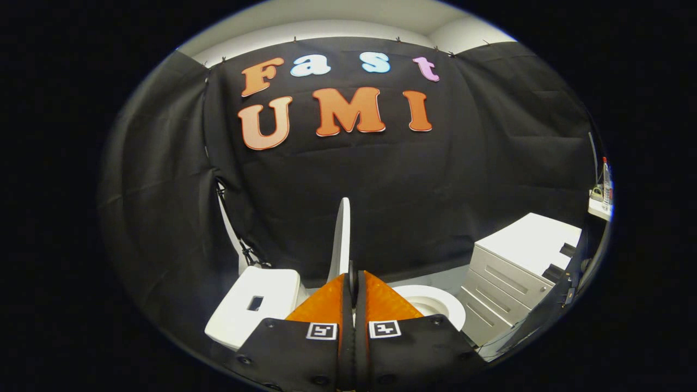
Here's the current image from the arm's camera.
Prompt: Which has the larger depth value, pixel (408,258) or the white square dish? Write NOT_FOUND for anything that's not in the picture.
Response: NOT_FOUND

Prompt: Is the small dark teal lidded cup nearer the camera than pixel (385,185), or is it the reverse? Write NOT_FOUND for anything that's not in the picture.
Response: NOT_FOUND

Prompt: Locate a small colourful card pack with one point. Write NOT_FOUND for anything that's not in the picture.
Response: NOT_FOUND

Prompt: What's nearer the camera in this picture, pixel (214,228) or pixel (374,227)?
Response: pixel (214,228)

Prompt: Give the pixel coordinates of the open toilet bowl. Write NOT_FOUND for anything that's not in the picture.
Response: (433,302)

